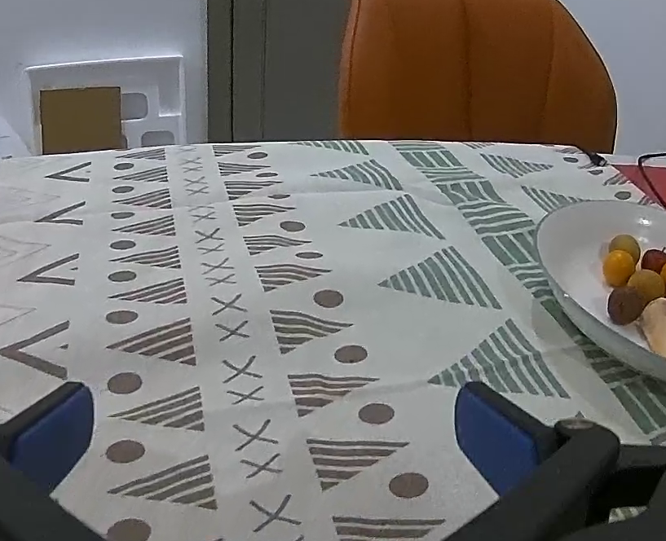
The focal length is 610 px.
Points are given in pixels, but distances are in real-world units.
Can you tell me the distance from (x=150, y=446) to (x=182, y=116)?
1.575m

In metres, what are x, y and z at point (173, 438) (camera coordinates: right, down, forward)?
(-0.076, 0.082, 0.278)

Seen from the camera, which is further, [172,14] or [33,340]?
[172,14]

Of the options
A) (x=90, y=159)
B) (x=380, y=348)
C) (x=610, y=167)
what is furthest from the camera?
(x=610, y=167)

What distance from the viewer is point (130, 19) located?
1549 mm

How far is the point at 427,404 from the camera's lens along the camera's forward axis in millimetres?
311

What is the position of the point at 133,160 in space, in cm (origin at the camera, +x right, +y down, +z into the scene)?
(-18.6, -10.3, 53.9)

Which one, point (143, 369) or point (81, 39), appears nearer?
point (143, 369)

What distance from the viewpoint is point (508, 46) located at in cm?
87.6

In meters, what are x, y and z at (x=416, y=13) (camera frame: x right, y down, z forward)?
(0.125, -0.366, 0.811)

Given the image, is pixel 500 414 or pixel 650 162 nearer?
pixel 500 414

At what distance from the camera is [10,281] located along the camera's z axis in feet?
1.204

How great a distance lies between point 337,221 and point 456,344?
0.154 metres

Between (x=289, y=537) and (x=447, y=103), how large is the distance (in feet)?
2.455

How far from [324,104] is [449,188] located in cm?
136.6

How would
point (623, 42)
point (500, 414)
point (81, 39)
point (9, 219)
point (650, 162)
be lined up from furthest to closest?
point (81, 39) > point (623, 42) > point (650, 162) > point (9, 219) > point (500, 414)

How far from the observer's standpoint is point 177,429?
11.14 inches

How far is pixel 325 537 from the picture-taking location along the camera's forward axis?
0.783 feet

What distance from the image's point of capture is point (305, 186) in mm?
506

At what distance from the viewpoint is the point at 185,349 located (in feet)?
1.070

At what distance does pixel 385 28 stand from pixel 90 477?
0.703 metres

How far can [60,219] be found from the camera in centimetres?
44.1

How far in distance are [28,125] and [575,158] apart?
1.570m
